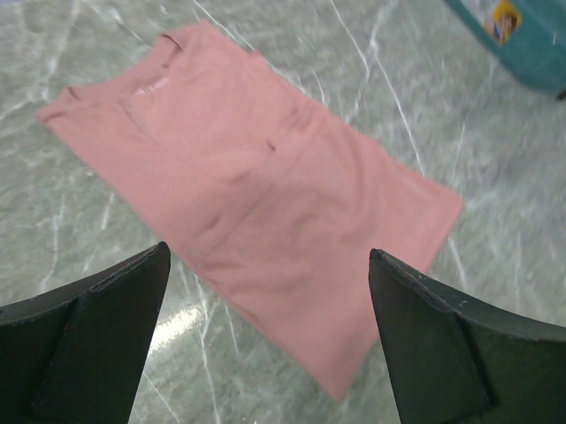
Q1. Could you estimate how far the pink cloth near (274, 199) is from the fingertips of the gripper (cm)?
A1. 20.2

